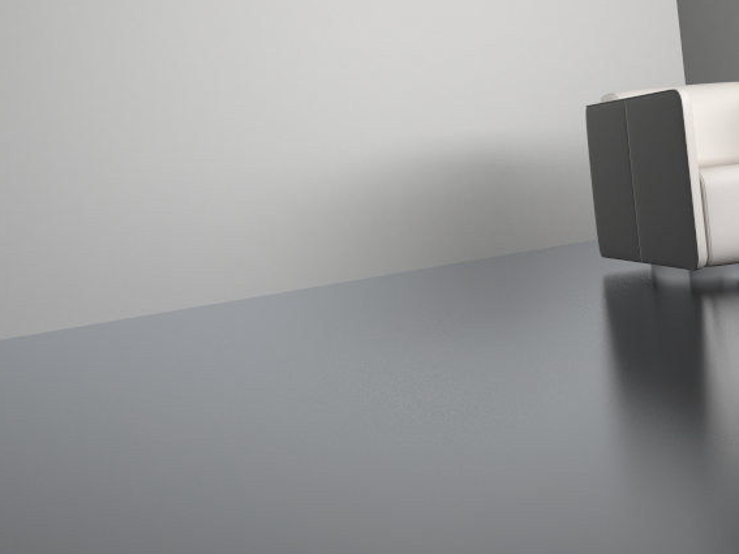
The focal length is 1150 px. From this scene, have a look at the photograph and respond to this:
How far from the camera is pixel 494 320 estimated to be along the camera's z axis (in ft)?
11.5

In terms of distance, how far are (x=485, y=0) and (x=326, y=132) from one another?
1189mm

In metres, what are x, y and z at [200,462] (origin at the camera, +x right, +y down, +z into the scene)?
(-0.29, 0.32, 2.15)

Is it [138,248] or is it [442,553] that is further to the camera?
[138,248]

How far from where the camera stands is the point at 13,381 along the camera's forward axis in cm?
334

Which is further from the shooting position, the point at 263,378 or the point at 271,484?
the point at 263,378

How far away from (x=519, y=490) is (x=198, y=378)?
57.4 inches

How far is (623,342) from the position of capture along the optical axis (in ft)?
9.43

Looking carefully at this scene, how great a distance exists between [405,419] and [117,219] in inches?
101

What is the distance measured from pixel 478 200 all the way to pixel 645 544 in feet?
14.0

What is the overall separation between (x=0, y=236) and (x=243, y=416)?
2.18 metres

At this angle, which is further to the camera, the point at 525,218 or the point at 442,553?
the point at 525,218

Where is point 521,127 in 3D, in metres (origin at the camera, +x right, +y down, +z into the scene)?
(0.77, -0.75, 5.81)

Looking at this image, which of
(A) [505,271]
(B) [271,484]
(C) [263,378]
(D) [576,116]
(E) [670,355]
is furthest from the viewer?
(D) [576,116]

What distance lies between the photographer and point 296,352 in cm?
329

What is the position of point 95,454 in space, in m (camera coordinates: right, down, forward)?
(-0.51, 0.32, 2.31)

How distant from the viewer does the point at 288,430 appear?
2.32m

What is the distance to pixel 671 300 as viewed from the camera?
3513 millimetres

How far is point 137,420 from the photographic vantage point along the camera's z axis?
102 inches

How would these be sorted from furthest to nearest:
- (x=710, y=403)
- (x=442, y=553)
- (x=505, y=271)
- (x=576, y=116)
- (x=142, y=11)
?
(x=576, y=116), (x=505, y=271), (x=142, y=11), (x=710, y=403), (x=442, y=553)

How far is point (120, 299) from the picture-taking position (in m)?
4.62

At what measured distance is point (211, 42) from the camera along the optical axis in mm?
4791

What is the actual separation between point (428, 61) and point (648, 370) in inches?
127
